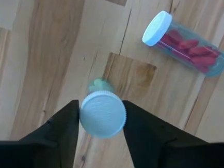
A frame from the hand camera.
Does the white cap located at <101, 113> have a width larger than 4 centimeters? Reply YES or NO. NO
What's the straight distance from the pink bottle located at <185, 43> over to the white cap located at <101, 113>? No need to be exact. around 10 centimeters
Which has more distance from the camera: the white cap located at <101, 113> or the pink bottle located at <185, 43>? the pink bottle
